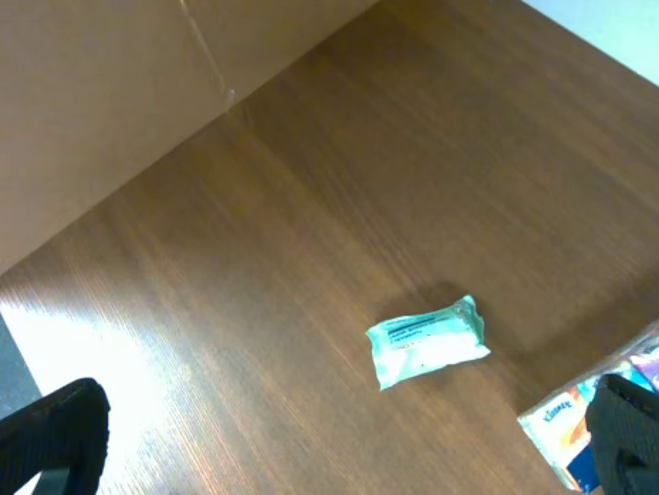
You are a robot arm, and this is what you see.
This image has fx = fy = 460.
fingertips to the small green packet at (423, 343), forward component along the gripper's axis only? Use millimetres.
Approx. 290 millimetres.
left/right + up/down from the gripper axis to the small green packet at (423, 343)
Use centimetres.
Right: 5.6 centimetres, then down: 21.6 centimetres.
